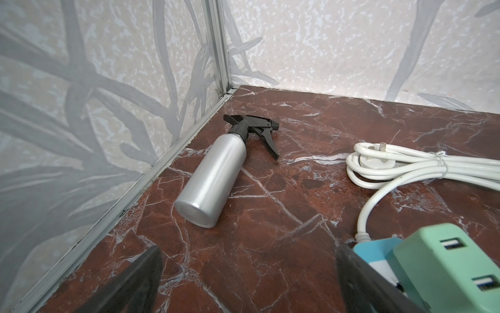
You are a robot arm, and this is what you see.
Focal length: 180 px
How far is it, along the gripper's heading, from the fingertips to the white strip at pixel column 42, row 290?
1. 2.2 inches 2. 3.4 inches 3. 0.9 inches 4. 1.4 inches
1. 2.2 inches
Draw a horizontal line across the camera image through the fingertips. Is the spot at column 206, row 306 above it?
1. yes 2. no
2. no
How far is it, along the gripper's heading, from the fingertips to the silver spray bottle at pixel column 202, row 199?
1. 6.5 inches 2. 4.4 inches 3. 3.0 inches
3. 3.0 inches
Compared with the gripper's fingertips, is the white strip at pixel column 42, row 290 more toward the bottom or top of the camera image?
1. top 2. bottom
2. bottom
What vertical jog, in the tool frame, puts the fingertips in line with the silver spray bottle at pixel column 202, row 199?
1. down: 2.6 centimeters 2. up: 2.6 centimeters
1. down: 2.6 centimeters
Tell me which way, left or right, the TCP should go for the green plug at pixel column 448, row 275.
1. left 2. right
2. right
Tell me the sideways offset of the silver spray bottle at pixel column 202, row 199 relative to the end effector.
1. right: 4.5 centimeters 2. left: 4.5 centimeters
2. left: 4.5 centimeters
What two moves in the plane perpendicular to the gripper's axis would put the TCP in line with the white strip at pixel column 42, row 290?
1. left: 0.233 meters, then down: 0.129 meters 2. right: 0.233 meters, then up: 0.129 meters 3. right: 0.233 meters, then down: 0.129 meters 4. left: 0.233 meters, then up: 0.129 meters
1. left: 0.233 meters, then down: 0.129 meters
